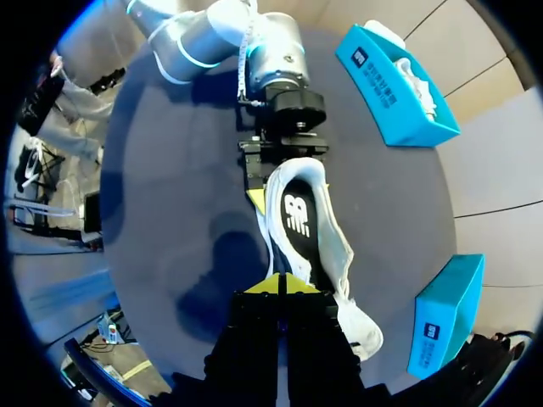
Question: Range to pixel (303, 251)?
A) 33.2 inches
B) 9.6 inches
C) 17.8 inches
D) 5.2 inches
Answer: B

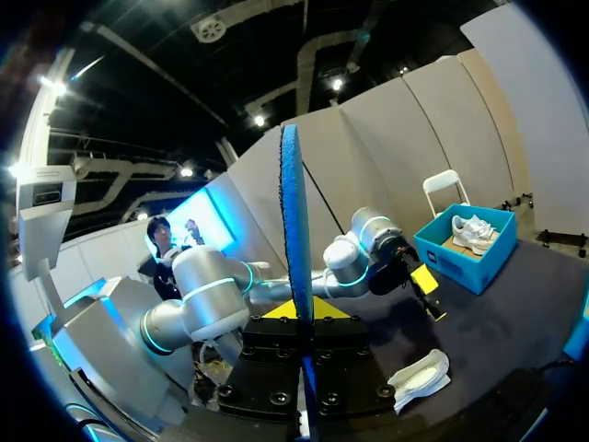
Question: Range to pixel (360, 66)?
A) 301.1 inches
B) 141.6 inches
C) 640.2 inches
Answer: B

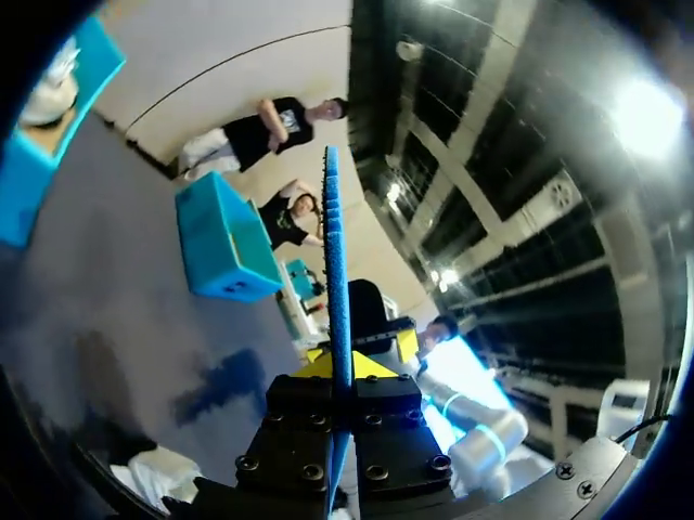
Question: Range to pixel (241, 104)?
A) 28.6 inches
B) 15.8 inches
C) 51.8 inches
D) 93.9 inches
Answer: C

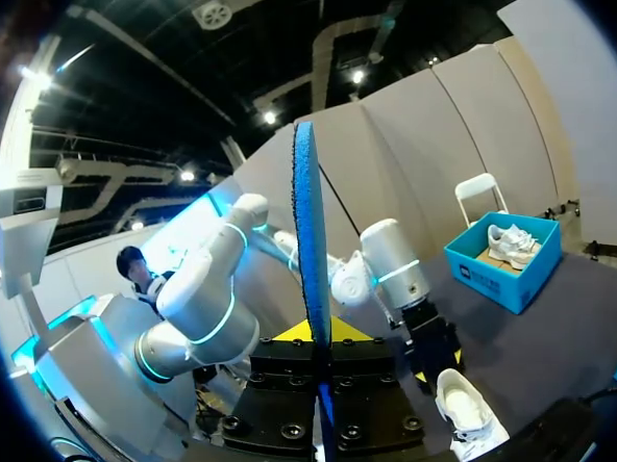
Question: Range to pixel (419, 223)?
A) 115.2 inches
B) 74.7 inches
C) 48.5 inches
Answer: B

